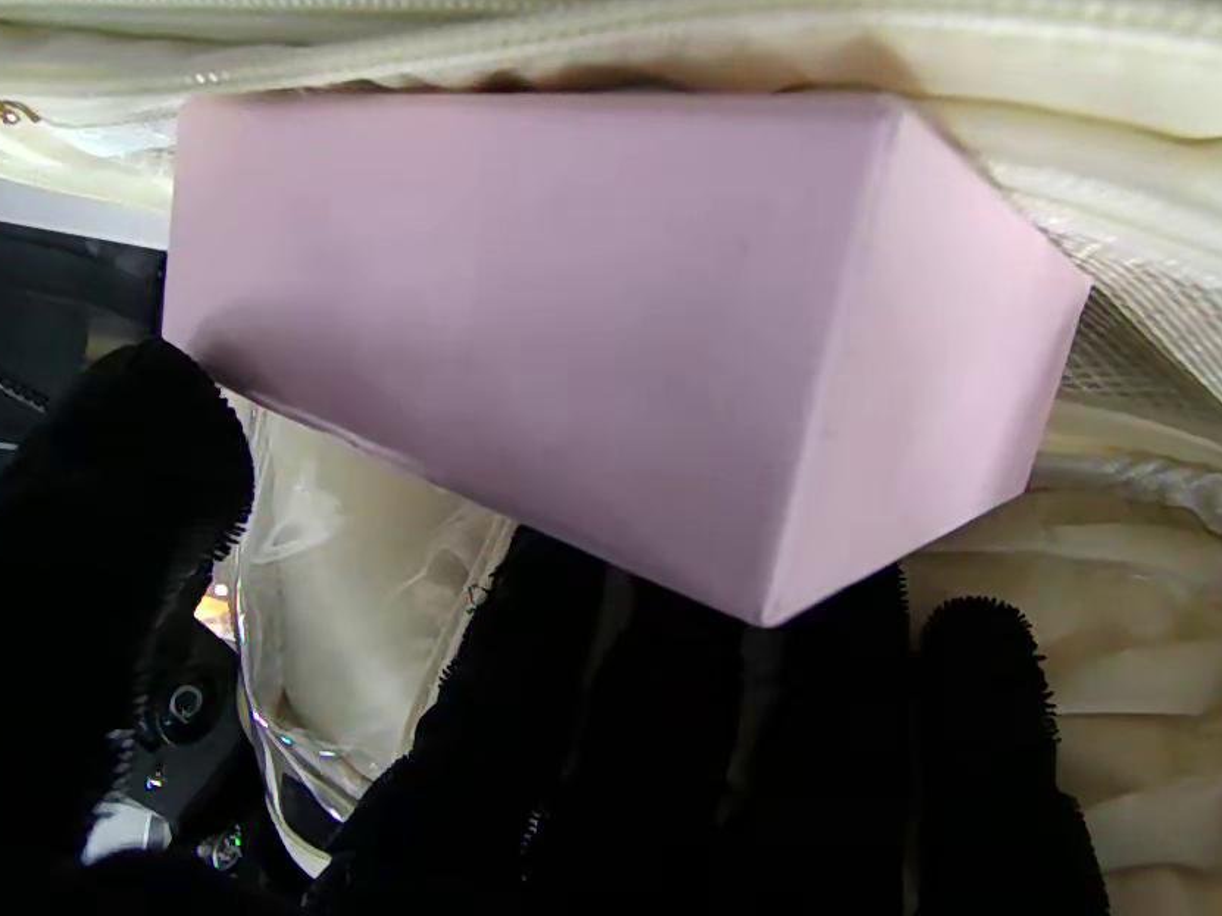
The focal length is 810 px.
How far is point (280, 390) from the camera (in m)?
0.085
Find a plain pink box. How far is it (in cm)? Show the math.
Location: (683, 315)
Edge pixels: (623, 568), (627, 95)
Apparent span = √((627 − 623)² + (568 − 95)²) = 473 px
Real span ≈ 3.7 cm
Distance = focal length × real span ÷ apparent span = 810 × 3.7 ÷ 473 = 6.3 cm
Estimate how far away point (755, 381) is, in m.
0.056
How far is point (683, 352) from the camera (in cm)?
5.9
